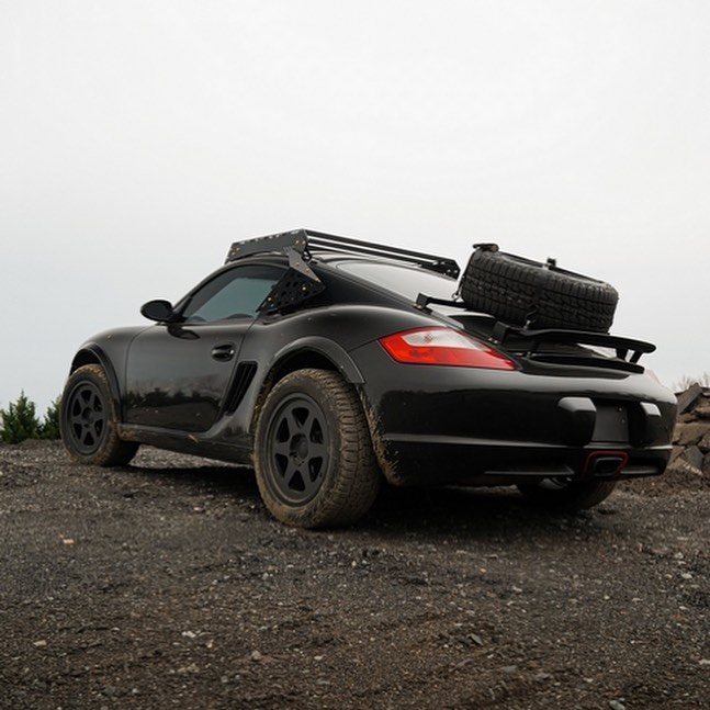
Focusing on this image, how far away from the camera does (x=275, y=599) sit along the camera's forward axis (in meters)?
3.63

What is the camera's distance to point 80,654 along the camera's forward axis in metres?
3.07

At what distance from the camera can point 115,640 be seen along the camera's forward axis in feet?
10.4

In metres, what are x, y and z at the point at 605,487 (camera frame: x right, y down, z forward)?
(1.53, 0.81, 5.83)

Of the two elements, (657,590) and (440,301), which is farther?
(440,301)

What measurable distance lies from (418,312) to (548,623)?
6.04ft

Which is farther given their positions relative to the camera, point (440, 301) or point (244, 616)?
point (440, 301)

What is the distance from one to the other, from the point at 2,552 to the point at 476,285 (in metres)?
2.60

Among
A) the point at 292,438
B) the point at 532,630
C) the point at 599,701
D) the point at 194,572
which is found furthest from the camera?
the point at 292,438

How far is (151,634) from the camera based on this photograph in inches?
127

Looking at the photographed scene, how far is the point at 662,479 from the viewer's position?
843 centimetres

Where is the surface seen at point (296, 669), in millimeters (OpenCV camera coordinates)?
(-180, 975, 2961)

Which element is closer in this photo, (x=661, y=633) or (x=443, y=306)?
(x=661, y=633)

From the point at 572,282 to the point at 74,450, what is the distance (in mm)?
4197

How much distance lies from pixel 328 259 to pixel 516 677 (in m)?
3.12

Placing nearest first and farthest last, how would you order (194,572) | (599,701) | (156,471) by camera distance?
(599,701), (194,572), (156,471)

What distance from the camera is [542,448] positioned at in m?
4.45

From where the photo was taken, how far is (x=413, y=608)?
11.7 feet

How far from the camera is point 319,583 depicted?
3.87 m

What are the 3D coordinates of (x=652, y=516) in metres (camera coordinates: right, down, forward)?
(1.92, 1.04, 6.17)

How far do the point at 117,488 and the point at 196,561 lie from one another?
6.53 feet

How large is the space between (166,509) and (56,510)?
60 cm

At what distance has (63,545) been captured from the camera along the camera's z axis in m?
4.45
